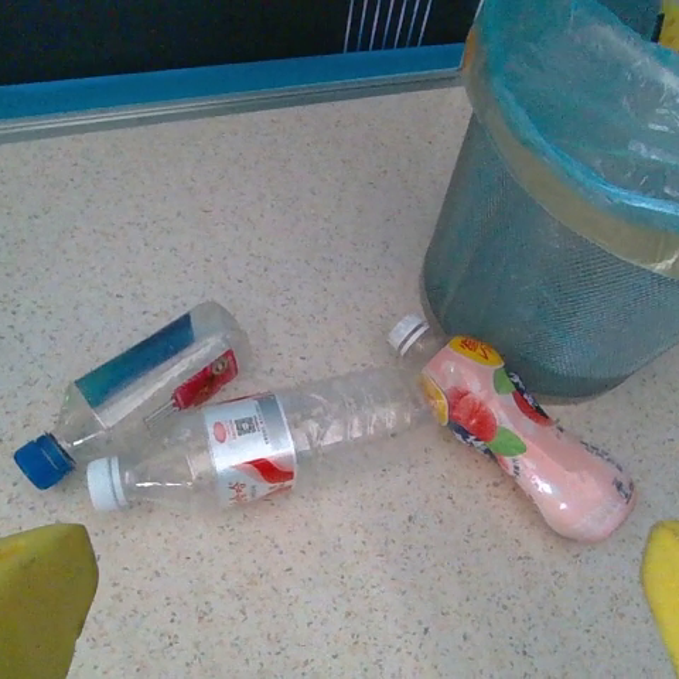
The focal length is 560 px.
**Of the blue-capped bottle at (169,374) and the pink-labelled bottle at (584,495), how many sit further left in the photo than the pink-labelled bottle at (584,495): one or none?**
one

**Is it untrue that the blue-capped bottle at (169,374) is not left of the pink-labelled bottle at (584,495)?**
yes

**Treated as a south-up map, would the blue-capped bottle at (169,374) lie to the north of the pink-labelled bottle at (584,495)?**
no

